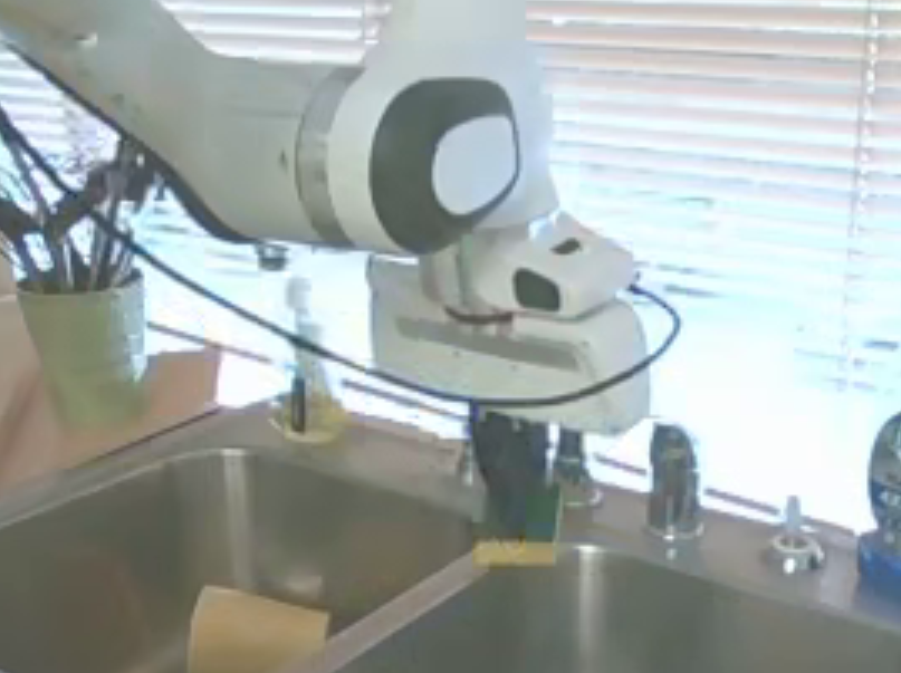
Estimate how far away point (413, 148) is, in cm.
63.3
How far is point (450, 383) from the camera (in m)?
0.83
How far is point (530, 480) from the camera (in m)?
0.84
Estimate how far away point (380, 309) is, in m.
0.84
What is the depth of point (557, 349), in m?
0.76
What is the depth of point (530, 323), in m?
0.75
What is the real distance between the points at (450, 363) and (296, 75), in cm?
20.8
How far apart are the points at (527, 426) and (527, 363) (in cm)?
4.9
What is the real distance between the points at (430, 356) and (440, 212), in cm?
18.7
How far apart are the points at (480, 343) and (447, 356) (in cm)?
3.0
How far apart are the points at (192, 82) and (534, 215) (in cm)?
19.5
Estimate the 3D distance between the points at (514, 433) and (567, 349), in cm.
8.5
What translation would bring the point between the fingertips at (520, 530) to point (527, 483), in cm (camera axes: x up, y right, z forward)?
3.0, 0.4, -3.5
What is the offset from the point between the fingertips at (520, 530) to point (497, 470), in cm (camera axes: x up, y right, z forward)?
3.9, -1.5, -2.8
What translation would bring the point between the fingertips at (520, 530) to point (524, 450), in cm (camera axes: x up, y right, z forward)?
5.1, 0.2, -5.3
